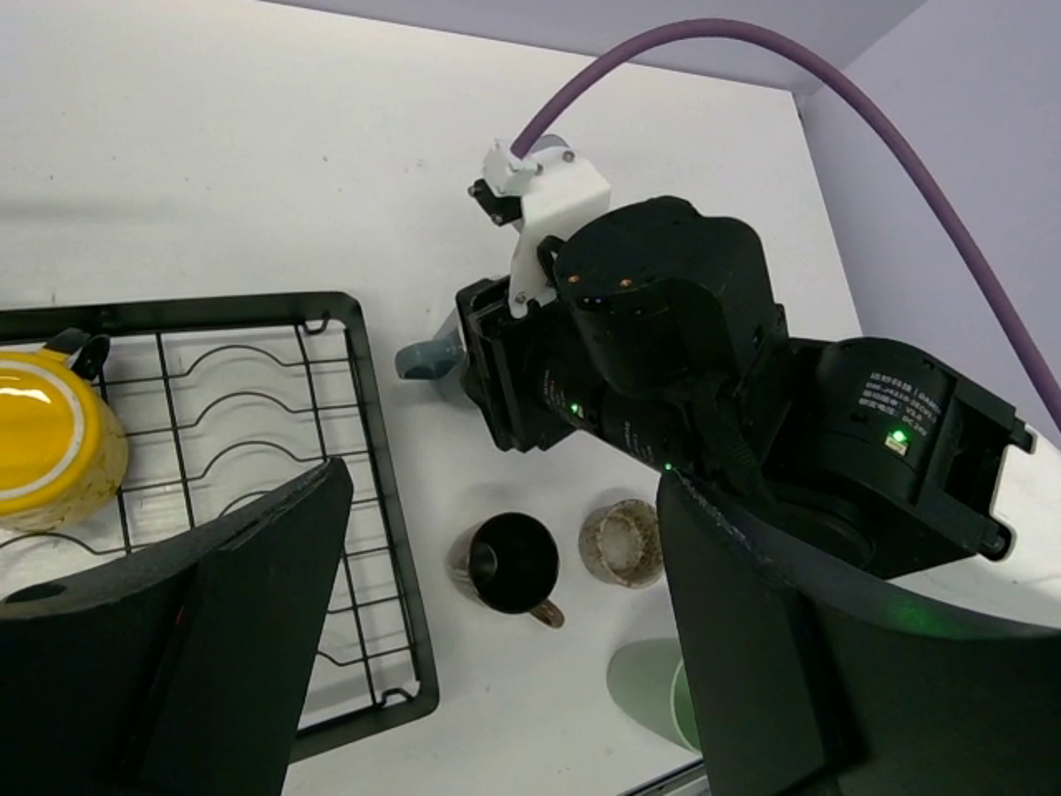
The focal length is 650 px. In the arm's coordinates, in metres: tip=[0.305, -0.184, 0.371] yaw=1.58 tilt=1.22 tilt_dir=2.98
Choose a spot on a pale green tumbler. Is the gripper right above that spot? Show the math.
Pale green tumbler: at (647, 670)
Spot straight below the gripper: (298, 559)
Offset right in the image ~ 0.248 m
Offset up in the image ~ -0.074 m
Image right, in the arm's axes = (cos(yaw), sin(yaw)) = (cos(1.58), sin(1.58)) = (-0.009, 1.000)
Image up, in the arm's axes = (-sin(yaw), cos(yaw)) = (-1.000, -0.009)
Move = offset right * image right + offset up * image up = 0.248 * (-0.009, 1.000) + (-0.074) * (-1.000, -0.009) = (0.072, 0.249) m
New position = tip + move = (0.305, -0.184) + (0.072, 0.249) = (0.377, 0.065) m
Length of the move = sqrt(0.072**2 + 0.249**2) = 0.259 m
Lined up (within 0.02 m)? 0.259 >= 0.02, so no
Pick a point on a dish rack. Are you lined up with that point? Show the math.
Dish rack: at (234, 393)
Spot straight below the gripper: (298, 559)
Offset right in the image ~ -0.058 m
Offset up in the image ~ 0.111 m
Image right, in the arm's axes = (cos(yaw), sin(yaw)) = (cos(1.58), sin(1.58)) = (-0.009, 1.000)
Image up, in the arm's axes = (-sin(yaw), cos(yaw)) = (-1.000, -0.009)
Move = offset right * image right + offset up * image up = -0.058 * (-0.009, 1.000) + 0.111 * (-1.000, -0.009) = (-0.110, -0.059) m
New position = tip + move = (0.305, -0.184) + (-0.110, -0.059) = (0.195, -0.243) m
Length of the move = sqrt((-0.110)**2 + (-0.059)**2) = 0.125 m
Lined up (within 0.02 m)? 0.125 >= 0.02, so no
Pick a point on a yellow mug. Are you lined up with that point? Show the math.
Yellow mug: at (63, 448)
Spot straight below the gripper: (298, 559)
Offset right in the image ~ -0.133 m
Offset up in the image ~ 0.042 m
Image right, in the arm's axes = (cos(yaw), sin(yaw)) = (cos(1.58), sin(1.58)) = (-0.009, 1.000)
Image up, in the arm's axes = (-sin(yaw), cos(yaw)) = (-1.000, -0.009)
Move = offset right * image right + offset up * image up = -0.133 * (-0.009, 1.000) + 0.042 * (-1.000, -0.009) = (-0.041, -0.133) m
New position = tip + move = (0.305, -0.184) + (-0.041, -0.133) = (0.264, -0.317) m
Length of the move = sqrt((-0.041)**2 + (-0.133)**2) = 0.139 m
Lined up (within 0.02 m)? 0.139 >= 0.02, so no
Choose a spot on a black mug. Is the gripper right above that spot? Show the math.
Black mug: at (506, 559)
Spot straight below the gripper: (298, 559)
Offset right in the image ~ 0.145 m
Offset up in the image ~ 0.005 m
Image right, in the arm's axes = (cos(yaw), sin(yaw)) = (cos(1.58), sin(1.58)) = (-0.009, 1.000)
Image up, in the arm's axes = (-sin(yaw), cos(yaw)) = (-1.000, -0.009)
Move = offset right * image right + offset up * image up = 0.145 * (-0.009, 1.000) + 0.005 * (-1.000, -0.009) = (-0.006, 0.145) m
New position = tip + move = (0.305, -0.184) + (-0.006, 0.145) = (0.299, -0.039) m
Length of the move = sqrt((-0.006)**2 + 0.145**2) = 0.145 m
Lined up (within 0.02 m)? 0.145 >= 0.02, so no
